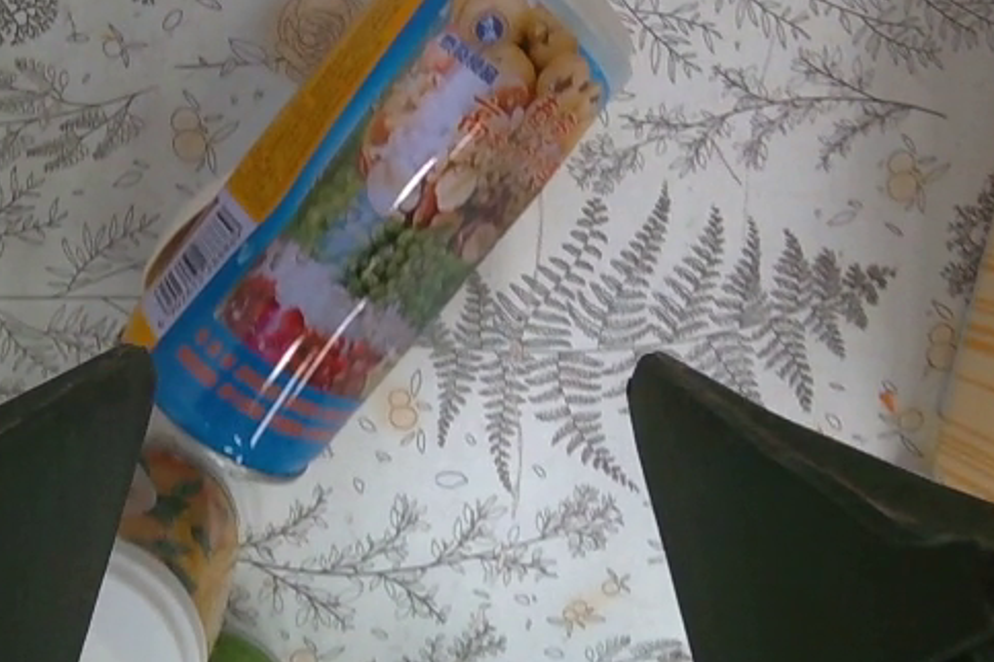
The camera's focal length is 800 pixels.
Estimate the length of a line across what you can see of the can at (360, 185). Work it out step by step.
Actual span ≈ 6.4 cm
Edge pixels: (278, 116), (466, 275)
Span in pixels = √((466 - 278)² + (275 - 116)²) = 246 px
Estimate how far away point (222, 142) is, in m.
0.24
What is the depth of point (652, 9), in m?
0.24
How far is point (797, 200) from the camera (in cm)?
25.4
